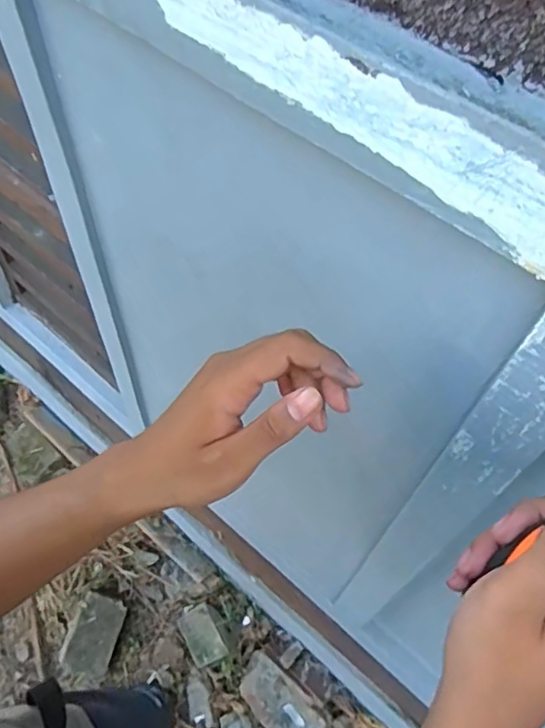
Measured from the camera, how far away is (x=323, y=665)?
1.358m

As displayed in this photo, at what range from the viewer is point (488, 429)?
1.317ft

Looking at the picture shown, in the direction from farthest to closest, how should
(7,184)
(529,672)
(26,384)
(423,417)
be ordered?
(26,384), (7,184), (423,417), (529,672)

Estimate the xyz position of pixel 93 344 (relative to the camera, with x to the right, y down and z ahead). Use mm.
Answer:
(-326, -35, 1114)

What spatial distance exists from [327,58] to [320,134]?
4.3cm

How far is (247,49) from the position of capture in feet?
1.081

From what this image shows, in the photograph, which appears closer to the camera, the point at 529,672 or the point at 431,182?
the point at 529,672

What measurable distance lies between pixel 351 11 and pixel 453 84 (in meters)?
0.068

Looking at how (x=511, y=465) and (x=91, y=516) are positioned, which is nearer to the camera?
(x=91, y=516)

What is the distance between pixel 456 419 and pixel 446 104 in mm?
226

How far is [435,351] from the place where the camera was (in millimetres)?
406

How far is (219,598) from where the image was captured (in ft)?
4.732

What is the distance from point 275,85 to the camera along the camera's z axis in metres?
0.332

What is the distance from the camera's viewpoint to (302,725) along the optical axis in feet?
4.244

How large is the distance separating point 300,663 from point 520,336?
122.2 centimetres

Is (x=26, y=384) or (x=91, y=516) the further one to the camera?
(x=26, y=384)

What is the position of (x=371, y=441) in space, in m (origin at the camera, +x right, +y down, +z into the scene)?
(0.090, 0.070, 0.554)

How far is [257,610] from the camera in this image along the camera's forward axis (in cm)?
141.9

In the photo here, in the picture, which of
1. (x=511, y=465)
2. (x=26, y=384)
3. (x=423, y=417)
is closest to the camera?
(x=511, y=465)

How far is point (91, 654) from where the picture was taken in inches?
54.77

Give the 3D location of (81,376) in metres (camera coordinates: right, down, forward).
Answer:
(-0.394, 0.026, 1.264)

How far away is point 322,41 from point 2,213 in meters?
0.847

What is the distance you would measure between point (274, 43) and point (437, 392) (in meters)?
0.246
